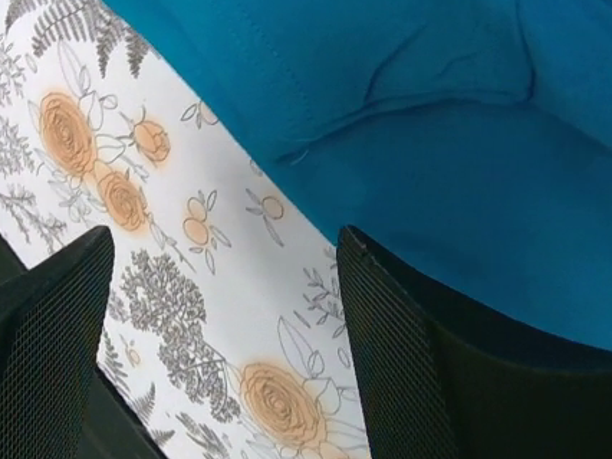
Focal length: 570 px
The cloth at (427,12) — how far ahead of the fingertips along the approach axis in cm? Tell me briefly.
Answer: About 2.8 centimetres.
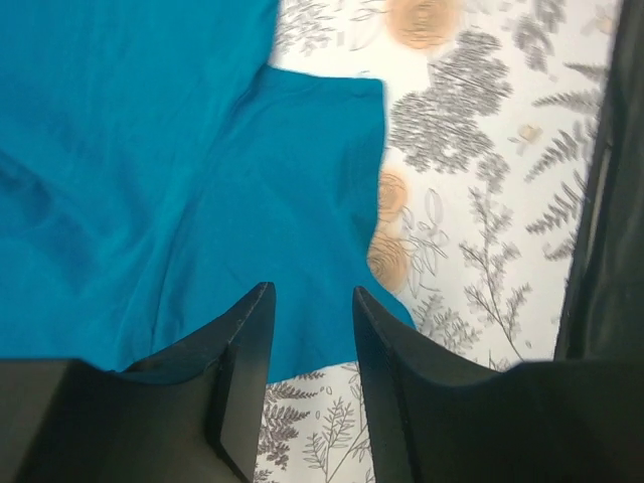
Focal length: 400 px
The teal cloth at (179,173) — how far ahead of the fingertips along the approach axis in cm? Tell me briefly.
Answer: About 9.6 centimetres.
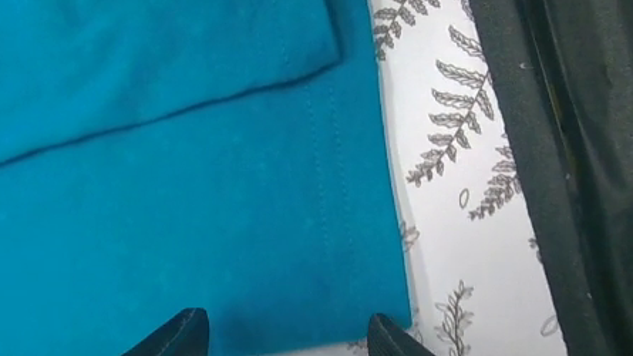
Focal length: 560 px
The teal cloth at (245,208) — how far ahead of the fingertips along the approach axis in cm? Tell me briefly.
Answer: About 3.2 centimetres.
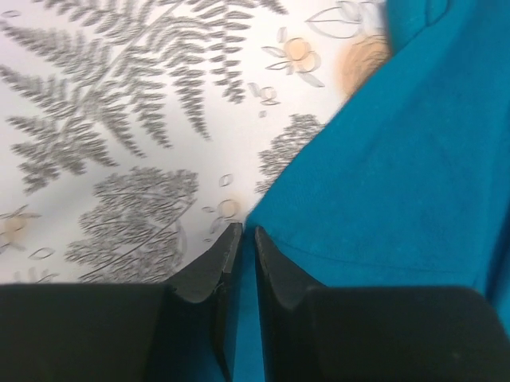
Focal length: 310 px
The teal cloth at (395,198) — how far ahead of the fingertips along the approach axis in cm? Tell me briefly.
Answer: About 1.7 centimetres.
